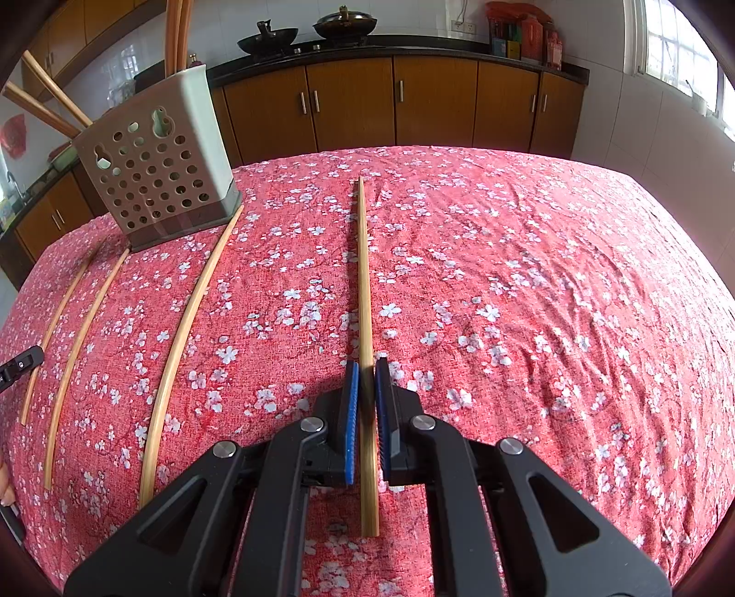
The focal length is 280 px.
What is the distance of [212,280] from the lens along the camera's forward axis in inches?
7.09

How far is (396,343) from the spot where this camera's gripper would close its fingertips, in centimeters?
2.3

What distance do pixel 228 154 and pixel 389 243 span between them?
135.4 cm

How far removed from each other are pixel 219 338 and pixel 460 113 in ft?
4.798

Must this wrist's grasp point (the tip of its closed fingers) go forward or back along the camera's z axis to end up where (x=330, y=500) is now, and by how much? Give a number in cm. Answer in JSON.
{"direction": "back", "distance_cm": 3.6}

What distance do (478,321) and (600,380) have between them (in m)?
0.082

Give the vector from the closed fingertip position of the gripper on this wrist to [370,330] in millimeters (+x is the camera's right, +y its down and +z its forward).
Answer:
(0, -20, 14)

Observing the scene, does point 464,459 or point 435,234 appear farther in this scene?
point 435,234

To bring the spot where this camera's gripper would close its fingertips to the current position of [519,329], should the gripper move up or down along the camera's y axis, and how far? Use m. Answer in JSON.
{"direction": "up", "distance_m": 0.020}

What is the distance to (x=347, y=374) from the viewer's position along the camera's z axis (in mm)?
109

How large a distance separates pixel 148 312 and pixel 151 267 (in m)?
0.059

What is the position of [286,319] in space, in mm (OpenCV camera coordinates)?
(-45, 12, 154)

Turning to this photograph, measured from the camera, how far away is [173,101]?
0.131m

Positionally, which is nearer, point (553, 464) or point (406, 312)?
point (553, 464)

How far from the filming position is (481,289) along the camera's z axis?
0.161 m

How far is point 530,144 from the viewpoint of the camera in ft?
4.137

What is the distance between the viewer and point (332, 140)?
119.9 centimetres

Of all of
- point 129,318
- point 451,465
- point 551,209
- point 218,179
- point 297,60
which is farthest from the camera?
point 297,60

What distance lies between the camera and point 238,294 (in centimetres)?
17.0

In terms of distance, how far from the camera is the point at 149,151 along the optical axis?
0.505 ft

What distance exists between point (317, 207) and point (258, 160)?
1248mm

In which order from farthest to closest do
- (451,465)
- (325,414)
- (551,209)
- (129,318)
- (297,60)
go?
(297,60) → (551,209) → (129,318) → (325,414) → (451,465)

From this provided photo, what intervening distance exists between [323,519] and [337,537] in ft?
0.034

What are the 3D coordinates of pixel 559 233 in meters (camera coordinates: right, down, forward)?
(0.166, -0.056, 0.199)

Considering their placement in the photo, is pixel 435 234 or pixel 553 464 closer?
pixel 553 464

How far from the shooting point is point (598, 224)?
208 millimetres

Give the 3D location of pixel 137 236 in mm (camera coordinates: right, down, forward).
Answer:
(-230, -62, 210)
